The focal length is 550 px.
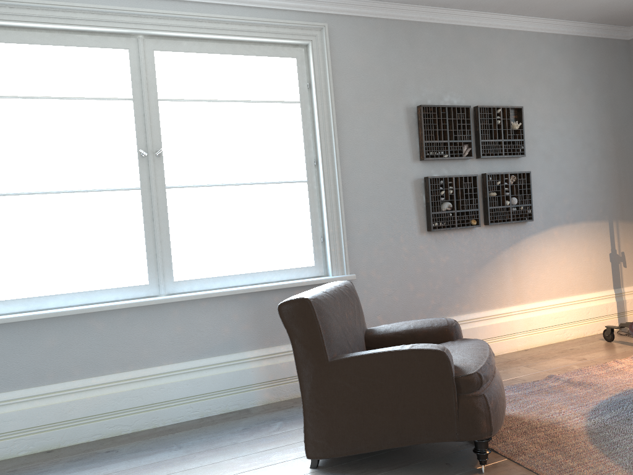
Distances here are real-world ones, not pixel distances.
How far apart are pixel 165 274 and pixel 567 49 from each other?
3945mm

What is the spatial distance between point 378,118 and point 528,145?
1444 millimetres

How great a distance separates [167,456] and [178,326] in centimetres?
84

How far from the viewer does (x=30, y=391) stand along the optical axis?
3.08m

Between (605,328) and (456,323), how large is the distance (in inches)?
102

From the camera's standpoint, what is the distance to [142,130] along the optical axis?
3.43 metres

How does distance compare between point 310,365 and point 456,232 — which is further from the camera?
point 456,232

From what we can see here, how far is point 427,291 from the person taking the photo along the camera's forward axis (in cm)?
417

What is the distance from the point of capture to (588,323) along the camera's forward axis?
4.76 m

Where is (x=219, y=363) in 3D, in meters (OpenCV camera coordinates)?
(-0.62, 0.83, 3.50)

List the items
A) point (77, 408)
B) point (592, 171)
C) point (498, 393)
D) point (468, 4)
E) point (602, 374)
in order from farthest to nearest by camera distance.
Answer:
point (592, 171), point (468, 4), point (602, 374), point (77, 408), point (498, 393)

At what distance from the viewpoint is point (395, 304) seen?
4.05m

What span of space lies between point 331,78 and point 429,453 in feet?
8.31

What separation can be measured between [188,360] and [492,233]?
8.40 ft

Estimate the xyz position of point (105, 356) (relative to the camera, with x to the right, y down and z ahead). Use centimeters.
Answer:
(-125, 73, 325)

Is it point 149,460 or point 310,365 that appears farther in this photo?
point 149,460

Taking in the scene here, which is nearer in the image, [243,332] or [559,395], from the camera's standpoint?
[559,395]

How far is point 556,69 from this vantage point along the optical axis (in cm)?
479

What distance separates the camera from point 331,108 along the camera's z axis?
152 inches

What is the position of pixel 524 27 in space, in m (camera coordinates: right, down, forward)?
(1.76, -1.74, 4.63)

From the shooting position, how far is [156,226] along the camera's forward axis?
3427 millimetres

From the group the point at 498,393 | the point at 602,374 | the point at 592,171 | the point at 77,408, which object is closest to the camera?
the point at 498,393

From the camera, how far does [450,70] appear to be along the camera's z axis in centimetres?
434
